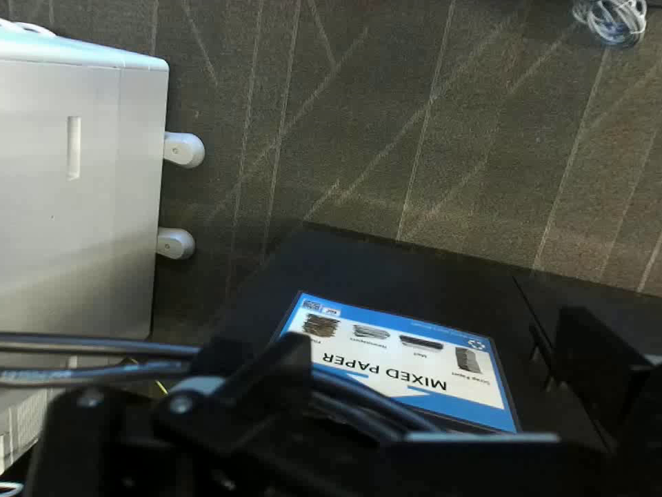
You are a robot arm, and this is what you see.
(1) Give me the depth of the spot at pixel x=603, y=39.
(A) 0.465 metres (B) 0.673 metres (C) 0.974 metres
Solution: (C) 0.974 metres
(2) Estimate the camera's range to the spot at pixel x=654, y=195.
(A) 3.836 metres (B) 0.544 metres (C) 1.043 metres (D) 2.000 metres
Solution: (C) 1.043 metres
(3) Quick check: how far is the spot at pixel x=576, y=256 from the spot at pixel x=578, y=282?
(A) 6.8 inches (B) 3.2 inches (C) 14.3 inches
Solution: (B) 3.2 inches
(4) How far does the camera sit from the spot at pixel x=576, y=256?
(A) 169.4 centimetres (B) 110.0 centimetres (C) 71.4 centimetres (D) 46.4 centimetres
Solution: (B) 110.0 centimetres
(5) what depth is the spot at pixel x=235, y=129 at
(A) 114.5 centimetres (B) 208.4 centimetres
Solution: (A) 114.5 centimetres
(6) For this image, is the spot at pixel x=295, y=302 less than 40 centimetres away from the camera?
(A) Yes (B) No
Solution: (B) No
